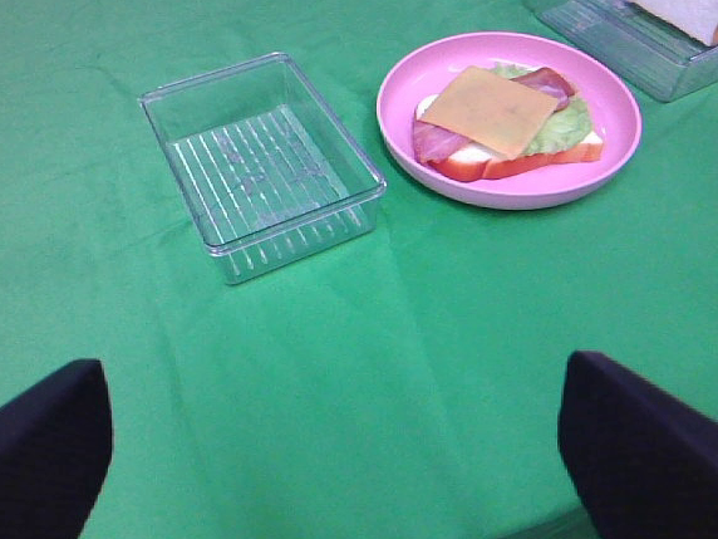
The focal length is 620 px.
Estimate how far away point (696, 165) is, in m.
0.50
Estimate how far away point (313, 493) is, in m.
0.35
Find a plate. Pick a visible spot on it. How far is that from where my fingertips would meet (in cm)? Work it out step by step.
Where the fingertips would meet: at (333, 399), depth ≈ 12.1 cm
Plate: at (424, 72), depth ≈ 56.9 cm
Ahead = object depth - fingertip depth = 56.9 - 12.1 = 44.8 cm
Right of the fingertips ≈ 8.4 cm
Down from the fingertips ≈ -18.2 cm
Distance = √(ahead² + right² + down²) = √(44.8² + 8.4² + (-18.2)²) = 49.1 cm
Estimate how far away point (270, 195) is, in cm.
49.7
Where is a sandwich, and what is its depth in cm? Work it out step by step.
Pixel: (505, 119)
Edge pixels: (414, 129), (587, 113)
Size in pixels = √((587 - 414)² + (129 - 113)²) = 174 px
Physical size ≈ 14.3 cm
Depth = focal length × physical size / size in pixels = 620 × 14.3 / 174 = 51.0 cm
